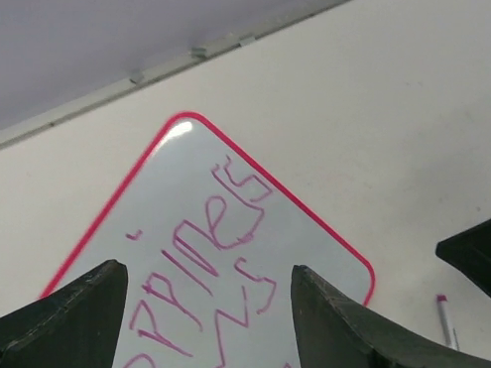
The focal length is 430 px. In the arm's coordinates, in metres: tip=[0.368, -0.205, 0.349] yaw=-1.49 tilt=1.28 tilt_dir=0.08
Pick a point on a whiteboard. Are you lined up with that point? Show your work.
Whiteboard: pixel (206, 227)
Where the gripper would land if lowered vertically: (219, 349)
Error right in the picture ≈ -0.011 m
Error up in the picture ≈ 0.099 m
Picture right, in the arm's axes = (cos(yaw), sin(yaw)) = (cos(-1.49), sin(-1.49)) = (0.081, -0.997)
Picture up, in the arm's axes = (-sin(yaw), cos(yaw)) = (0.997, 0.081)
Move = error right * picture right + error up * picture up = -0.011 * (0.081, -0.997) + 0.099 * (0.997, 0.081) = (0.098, 0.019) m
New position = tip + move = (0.368, -0.205) + (0.098, 0.019) = (0.466, -0.186) m
Distance to move = sqrt(0.098^2 + 0.019^2) = 0.100 m
Lined up (within 0.02 m)? 0.100 >= 0.02, so no
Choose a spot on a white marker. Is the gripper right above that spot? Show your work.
White marker: pixel (449, 330)
Where the gripper would land if lowered vertically: (219, 349)
Error right in the picture ≈ 0.248 m
Error up in the picture ≈ 0.029 m
Picture right, in the arm's axes = (cos(yaw), sin(yaw)) = (cos(-1.49), sin(-1.49)) = (0.081, -0.997)
Picture up, in the arm's axes = (-sin(yaw), cos(yaw)) = (0.997, 0.081)
Move = error right * picture right + error up * picture up = 0.248 * (0.081, -0.997) + 0.029 * (0.997, 0.081) = (0.049, -0.245) m
New position = tip + move = (0.368, -0.205) + (0.049, -0.245) = (0.417, -0.450) m
Distance to move = sqrt(0.049^2 + (-0.245)^2) = 0.250 m
Lined up (within 0.02 m)? 0.250 >= 0.02, so no
